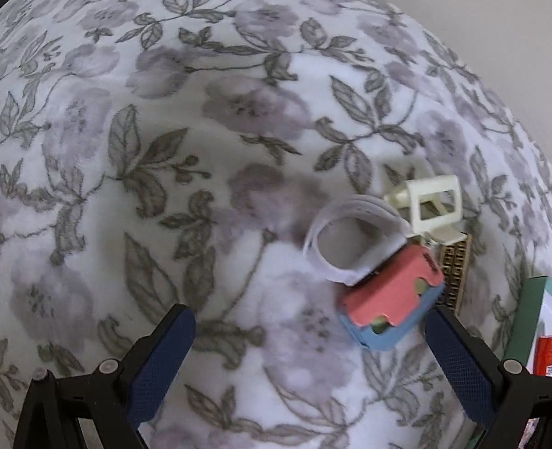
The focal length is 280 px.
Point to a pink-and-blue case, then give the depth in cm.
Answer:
[394,300], 14.6 cm

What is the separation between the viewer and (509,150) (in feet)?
0.776

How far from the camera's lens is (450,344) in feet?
0.261

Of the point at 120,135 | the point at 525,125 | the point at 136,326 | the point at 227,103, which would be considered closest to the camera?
the point at 136,326

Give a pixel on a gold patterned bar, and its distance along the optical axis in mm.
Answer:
[456,271], 162 mm

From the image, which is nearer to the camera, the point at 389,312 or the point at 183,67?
the point at 389,312

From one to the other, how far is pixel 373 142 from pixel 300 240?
97 millimetres

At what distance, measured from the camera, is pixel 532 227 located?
215mm

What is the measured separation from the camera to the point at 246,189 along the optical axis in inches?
6.61

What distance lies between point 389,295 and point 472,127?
0.693 feet

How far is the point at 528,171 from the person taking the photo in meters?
0.237

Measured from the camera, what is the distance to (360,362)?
152mm

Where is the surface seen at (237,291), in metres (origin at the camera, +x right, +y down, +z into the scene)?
(-0.022, 0.037, 0.152)

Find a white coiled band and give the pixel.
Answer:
(353, 239)

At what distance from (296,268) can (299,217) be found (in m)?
0.031

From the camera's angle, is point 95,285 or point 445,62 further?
point 445,62

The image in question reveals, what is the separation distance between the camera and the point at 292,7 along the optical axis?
22.7 centimetres

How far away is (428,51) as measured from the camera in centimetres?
25.0

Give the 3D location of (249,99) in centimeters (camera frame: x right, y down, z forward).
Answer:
(-2.1, -8.8, 18.5)

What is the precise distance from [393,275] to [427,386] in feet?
0.312
